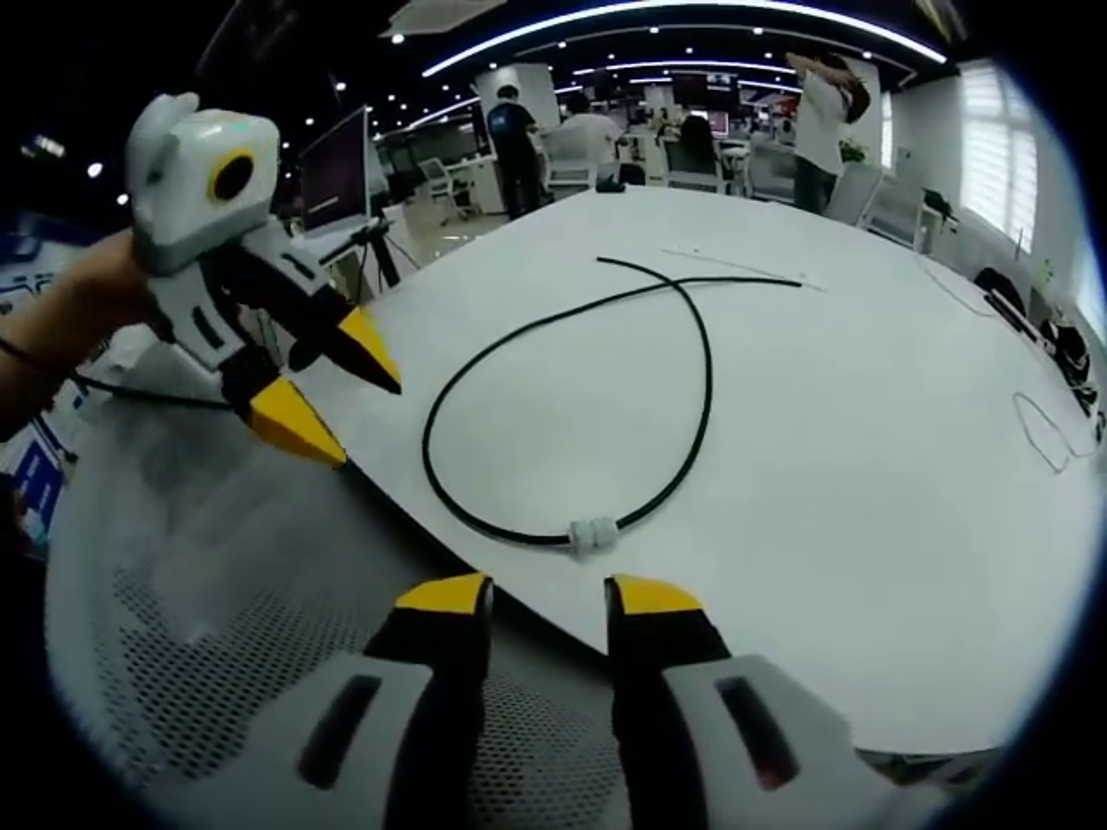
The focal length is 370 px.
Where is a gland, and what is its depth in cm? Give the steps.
Location: (590, 533)
Opposite edges: (569, 538), (616, 538)
Apparent size = 616 − 569 = 47 px
Actual size ≈ 3.1 cm
Depth = focal length × actual size / apparent size = 370 × 3.1 / 47 = 24.4 cm
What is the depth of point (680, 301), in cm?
44.2
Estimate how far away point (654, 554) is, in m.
0.225
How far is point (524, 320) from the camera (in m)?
0.463
